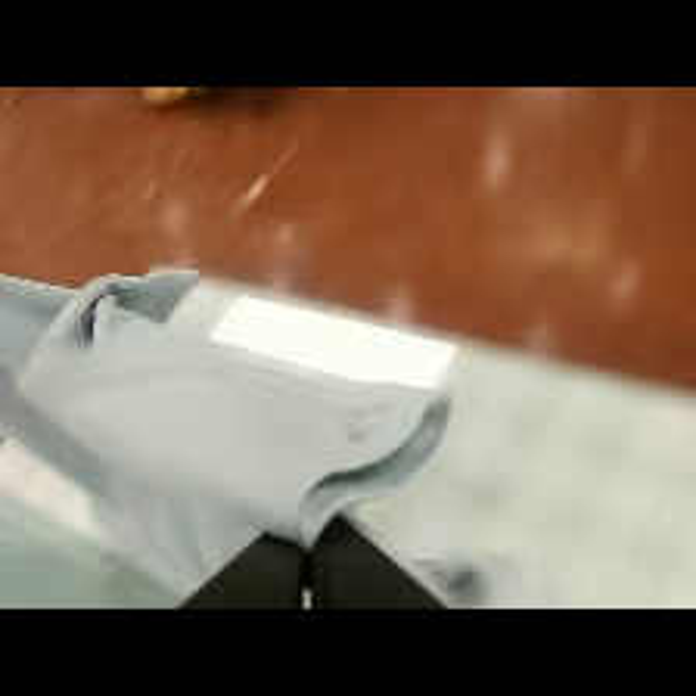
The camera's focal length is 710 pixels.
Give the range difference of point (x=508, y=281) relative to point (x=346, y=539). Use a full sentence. In this image, point (x=508, y=281) is behind point (x=346, y=539) by roughly 20.1 in.
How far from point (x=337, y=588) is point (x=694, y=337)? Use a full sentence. The direct distance between point (x=694, y=337) and point (x=337, y=588) works out to 21.9 in.
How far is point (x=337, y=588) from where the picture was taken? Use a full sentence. Along the camera's viewing axis, point (x=337, y=588) is 5.6 in out.
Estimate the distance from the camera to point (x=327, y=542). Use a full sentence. The scene depth at point (x=327, y=542) is 6.5 in.
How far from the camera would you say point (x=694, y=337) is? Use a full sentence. The range from the camera to point (x=694, y=337) is 23.3 in.
